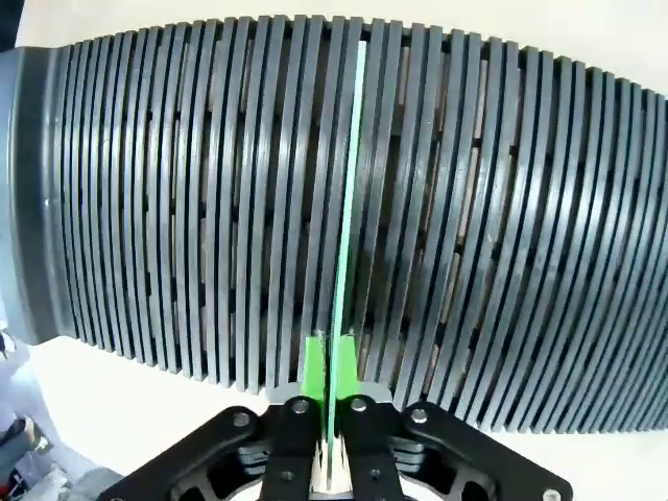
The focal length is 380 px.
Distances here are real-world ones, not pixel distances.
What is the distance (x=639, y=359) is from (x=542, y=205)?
4.14 inches

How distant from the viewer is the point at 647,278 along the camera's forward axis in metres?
0.14

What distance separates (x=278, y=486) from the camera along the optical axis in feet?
0.23

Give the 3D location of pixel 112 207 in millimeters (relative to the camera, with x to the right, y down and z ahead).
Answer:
(-109, -24, 164)

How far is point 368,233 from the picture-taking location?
0.493 feet

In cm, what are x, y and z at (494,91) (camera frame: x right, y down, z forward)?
(6.2, -6.4, 12.8)

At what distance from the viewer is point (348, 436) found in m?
0.09

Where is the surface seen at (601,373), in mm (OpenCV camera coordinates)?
(135, 59, 150)

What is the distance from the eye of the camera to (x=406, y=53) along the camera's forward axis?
5.31 inches

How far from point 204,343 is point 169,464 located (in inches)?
4.20

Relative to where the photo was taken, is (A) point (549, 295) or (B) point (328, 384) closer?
(B) point (328, 384)

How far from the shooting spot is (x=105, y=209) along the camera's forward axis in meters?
0.17

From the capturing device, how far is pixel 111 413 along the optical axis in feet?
0.78

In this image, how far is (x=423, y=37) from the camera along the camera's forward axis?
0.415 ft

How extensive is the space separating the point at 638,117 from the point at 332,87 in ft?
0.44

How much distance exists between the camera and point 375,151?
5.64 inches

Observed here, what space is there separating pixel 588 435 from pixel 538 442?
0.110 feet

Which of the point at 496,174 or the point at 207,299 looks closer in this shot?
the point at 496,174

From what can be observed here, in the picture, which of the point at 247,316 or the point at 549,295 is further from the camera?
the point at 247,316

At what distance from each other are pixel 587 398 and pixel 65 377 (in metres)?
0.36

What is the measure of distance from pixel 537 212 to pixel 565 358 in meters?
0.07
